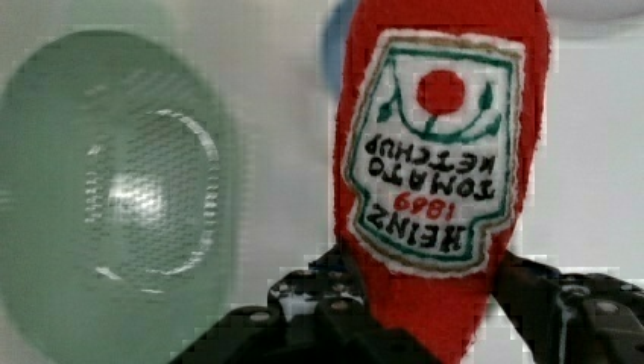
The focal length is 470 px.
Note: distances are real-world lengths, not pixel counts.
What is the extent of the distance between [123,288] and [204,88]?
0.567 feet

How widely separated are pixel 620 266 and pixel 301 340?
0.367 metres

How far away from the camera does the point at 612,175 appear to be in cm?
38.8

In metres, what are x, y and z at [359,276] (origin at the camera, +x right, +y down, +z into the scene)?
(0.008, 0.028, 0.131)

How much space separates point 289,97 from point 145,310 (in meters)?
0.206

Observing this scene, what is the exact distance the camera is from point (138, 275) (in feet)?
1.237

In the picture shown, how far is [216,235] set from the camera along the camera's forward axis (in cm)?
38.0

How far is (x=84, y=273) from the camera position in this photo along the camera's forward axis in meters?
0.370

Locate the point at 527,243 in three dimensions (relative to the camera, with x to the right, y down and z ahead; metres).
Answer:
(0.163, 0.054, 0.385)

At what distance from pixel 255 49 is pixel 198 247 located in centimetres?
16.9

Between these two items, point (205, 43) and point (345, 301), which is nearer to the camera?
point (345, 301)

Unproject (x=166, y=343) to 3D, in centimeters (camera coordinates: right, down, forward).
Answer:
(-12.8, 13.1, 36.9)

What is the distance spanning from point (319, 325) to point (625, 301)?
3.07 inches

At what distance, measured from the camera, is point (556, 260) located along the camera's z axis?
15.07 inches

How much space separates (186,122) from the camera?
0.383 metres

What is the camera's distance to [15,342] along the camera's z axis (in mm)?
376

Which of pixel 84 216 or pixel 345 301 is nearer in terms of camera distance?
pixel 345 301

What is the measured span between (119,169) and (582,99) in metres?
0.382

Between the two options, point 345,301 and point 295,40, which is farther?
point 295,40

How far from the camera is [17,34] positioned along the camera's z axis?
38.4 centimetres

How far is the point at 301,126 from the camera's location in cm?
38.7
